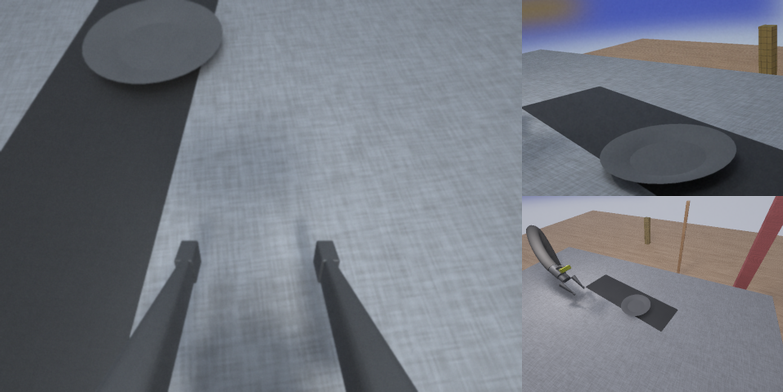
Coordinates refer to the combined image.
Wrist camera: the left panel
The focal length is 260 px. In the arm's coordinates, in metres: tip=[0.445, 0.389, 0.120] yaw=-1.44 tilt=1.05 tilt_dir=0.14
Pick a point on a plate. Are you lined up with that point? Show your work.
Plate: pixel (151, 41)
Going straight down, the gripper lands at: (259, 279)
Offset right in the picture ~ -0.157 m
Offset up in the picture ~ 0.339 m
Picture right, in the arm's axes = (cos(yaw), sin(yaw)) = (cos(-1.44), sin(-1.44)) = (0.130, -0.991)
Picture up, in the arm's axes = (-sin(yaw), cos(yaw)) = (0.991, 0.130)
Move = offset right * picture right + offset up * picture up = -0.157 * (0.130, -0.991) + 0.339 * (0.991, 0.130) = (0.316, 0.200) m
Goal = tip + move = (0.445, 0.389) + (0.316, 0.200) = (0.761, 0.589) m
Length of the move = sqrt(0.316**2 + 0.200**2) = 0.374 m
Lined up (within 0.02 m)? 0.374 >= 0.02, so no
